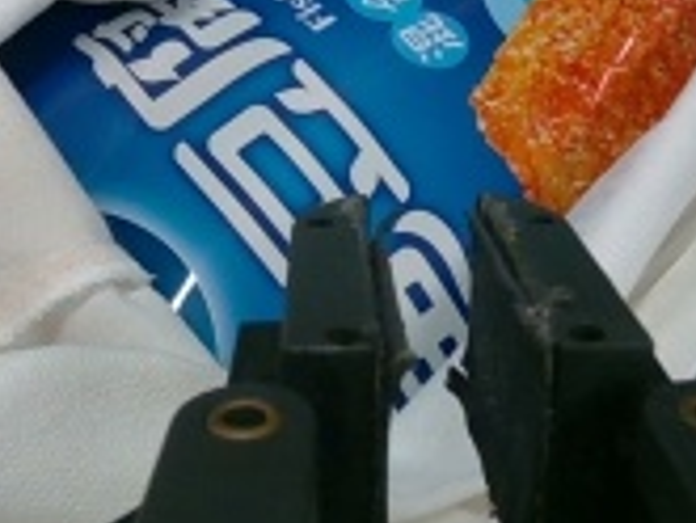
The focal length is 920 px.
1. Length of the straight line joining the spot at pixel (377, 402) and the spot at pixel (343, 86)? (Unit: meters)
0.12 meters.
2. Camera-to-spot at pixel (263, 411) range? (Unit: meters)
0.07 meters.
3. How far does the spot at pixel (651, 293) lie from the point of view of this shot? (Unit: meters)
0.16 meters.
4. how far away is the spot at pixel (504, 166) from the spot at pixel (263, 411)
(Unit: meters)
0.13 meters.
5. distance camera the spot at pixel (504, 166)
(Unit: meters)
0.19 meters.
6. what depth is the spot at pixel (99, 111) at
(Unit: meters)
0.19 meters.
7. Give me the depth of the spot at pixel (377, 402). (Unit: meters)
0.08 meters.
